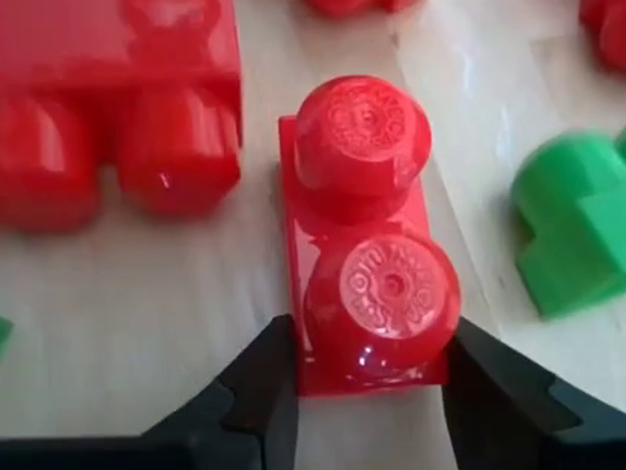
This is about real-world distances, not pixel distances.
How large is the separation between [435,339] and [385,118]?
1.63 inches

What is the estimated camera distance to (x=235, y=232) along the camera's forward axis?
12.3 cm

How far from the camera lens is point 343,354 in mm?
80

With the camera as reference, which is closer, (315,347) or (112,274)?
(315,347)

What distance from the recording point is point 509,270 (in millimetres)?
128

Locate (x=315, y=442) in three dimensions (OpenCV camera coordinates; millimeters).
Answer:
(1, 46, 107)

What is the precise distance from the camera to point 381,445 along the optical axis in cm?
10.8

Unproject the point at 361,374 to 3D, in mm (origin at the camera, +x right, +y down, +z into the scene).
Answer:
(8, 24, 82)

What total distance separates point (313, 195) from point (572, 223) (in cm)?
5.8

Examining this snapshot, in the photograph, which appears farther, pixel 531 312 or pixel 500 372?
pixel 531 312

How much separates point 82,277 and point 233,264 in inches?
1.39

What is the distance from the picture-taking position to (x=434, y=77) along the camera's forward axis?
149 mm

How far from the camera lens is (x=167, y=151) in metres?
0.100

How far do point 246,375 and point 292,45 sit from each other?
10.7cm

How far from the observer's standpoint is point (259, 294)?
0.386 feet

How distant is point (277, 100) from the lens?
139 mm

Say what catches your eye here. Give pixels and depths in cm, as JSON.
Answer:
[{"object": "small red two-stud brick", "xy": [366, 235], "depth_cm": 8.3}]

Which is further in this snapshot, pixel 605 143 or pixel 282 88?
pixel 282 88
